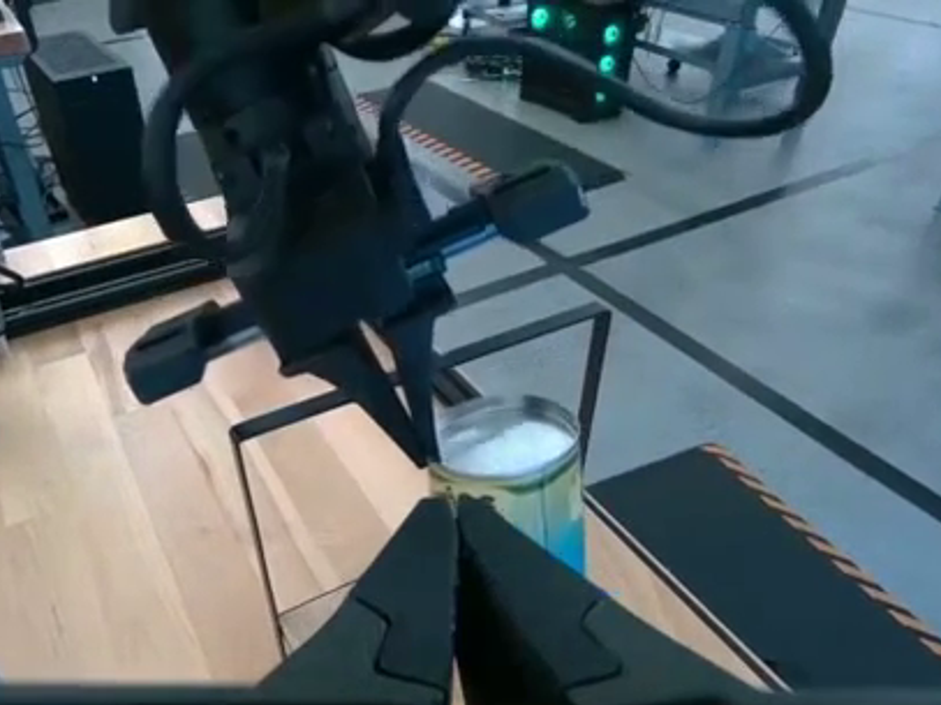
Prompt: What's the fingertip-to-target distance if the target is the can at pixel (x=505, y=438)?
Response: ~22.5 centimeters

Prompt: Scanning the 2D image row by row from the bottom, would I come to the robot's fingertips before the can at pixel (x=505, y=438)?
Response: yes

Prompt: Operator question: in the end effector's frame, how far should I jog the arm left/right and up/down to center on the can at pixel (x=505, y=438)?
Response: right 4.7 centimeters, then down 7.1 centimeters

